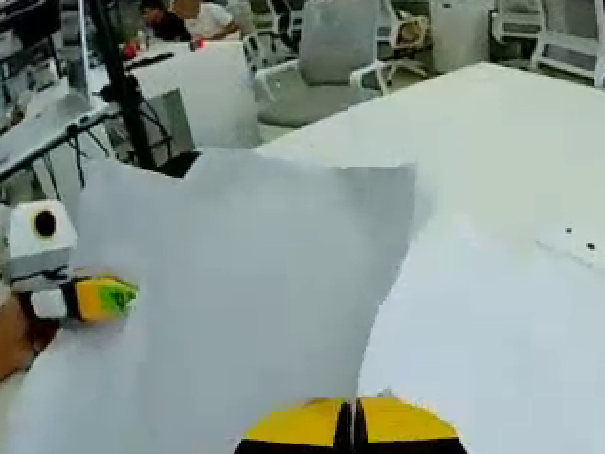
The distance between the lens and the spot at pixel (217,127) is 83.7 inches.
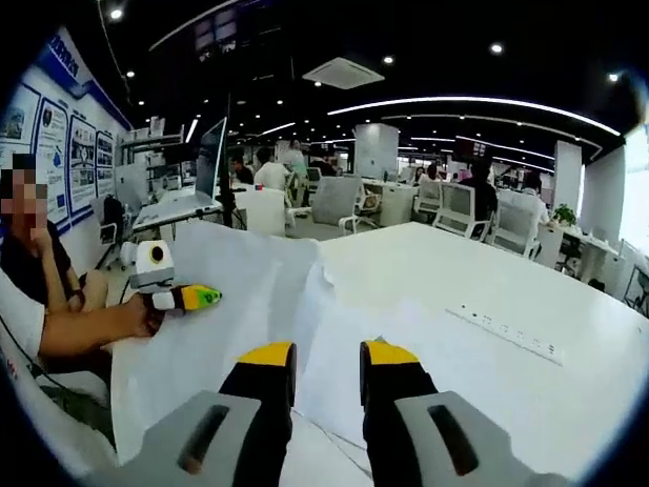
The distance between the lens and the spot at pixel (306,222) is 91.3 inches.
